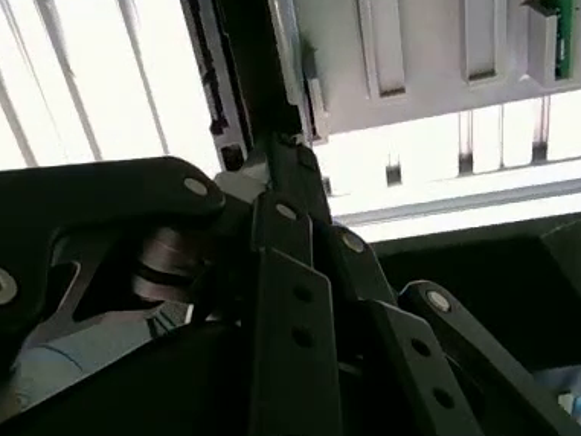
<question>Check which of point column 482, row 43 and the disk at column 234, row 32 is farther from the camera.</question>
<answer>Point column 482, row 43</answer>
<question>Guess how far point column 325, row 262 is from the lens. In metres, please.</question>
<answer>0.12 m</answer>
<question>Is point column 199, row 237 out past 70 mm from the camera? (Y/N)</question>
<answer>Y</answer>
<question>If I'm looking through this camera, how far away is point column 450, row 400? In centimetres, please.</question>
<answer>9 cm</answer>
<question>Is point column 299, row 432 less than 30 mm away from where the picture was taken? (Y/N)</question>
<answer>N</answer>
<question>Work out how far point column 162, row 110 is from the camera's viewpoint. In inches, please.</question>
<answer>13 in</answer>
